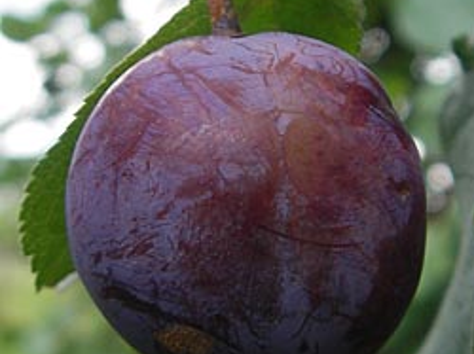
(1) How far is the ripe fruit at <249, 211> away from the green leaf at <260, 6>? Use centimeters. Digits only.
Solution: 5.4
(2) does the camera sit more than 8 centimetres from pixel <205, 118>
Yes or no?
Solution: Yes.
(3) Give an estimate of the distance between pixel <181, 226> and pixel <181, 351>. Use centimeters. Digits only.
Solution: 1.4
